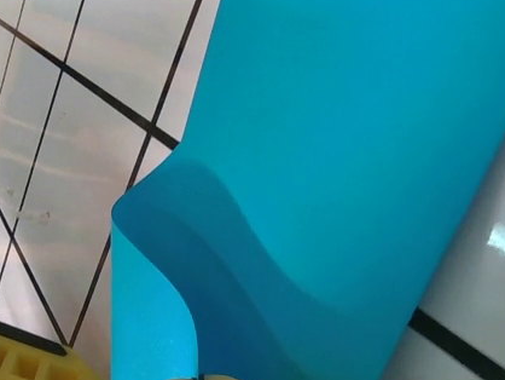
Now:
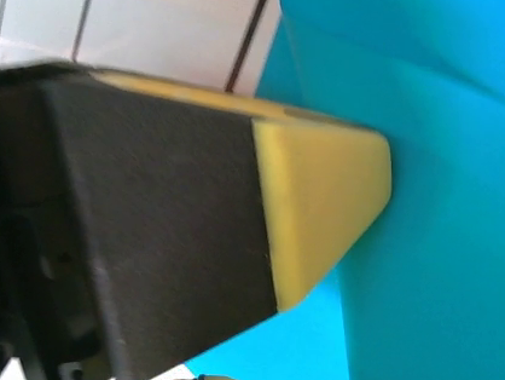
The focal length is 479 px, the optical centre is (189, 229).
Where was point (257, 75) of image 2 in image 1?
hidden
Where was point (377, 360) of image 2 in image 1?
out of view
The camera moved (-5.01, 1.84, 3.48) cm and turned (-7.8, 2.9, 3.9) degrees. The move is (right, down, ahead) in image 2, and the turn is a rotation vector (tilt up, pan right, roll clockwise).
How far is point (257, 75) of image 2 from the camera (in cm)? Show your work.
Match in image 1: hidden, so can't triangulate
Depth ≈ 13.7 cm
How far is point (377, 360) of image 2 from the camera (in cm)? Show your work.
Match in image 1: out of view, so can't triangulate
Depth ≈ 11.2 cm
